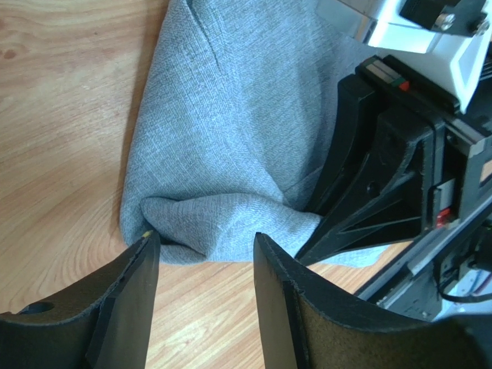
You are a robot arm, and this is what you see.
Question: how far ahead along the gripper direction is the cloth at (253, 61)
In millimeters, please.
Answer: Roughly 108 mm.

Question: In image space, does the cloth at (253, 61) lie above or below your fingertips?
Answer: Above.

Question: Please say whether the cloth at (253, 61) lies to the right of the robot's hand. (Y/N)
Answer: Y

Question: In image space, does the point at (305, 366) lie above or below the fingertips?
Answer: Below.

